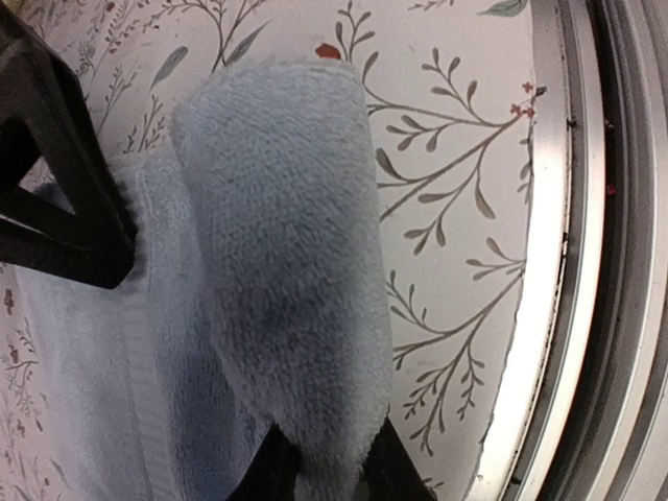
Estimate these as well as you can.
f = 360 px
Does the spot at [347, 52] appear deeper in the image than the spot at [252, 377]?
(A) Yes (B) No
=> A
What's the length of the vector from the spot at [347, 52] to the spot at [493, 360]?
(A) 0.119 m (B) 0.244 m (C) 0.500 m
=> A
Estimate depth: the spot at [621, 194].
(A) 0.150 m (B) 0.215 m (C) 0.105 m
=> C
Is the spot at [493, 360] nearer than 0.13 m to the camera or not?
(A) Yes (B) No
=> A
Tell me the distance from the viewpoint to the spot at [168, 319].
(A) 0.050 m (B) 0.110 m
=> B
